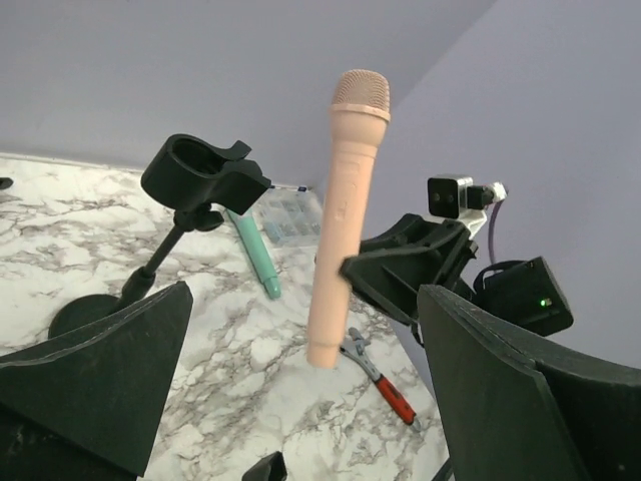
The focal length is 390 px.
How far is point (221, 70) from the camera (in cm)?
62.0
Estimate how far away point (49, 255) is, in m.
0.503
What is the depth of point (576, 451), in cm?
6.2
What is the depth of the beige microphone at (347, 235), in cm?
30.5
